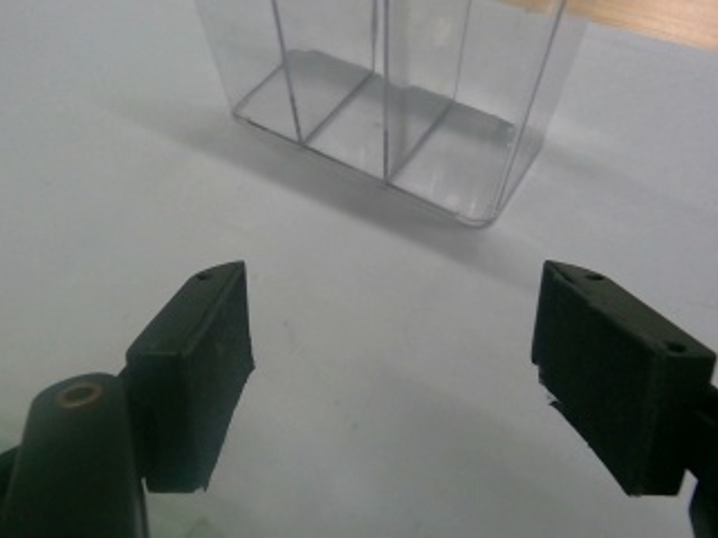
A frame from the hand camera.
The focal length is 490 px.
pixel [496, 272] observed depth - 6.7 inches
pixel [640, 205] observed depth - 7.3 inches
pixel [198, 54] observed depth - 9.7 inches
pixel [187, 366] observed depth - 2.6 inches
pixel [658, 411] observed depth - 2.8 inches
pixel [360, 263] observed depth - 6.9 inches
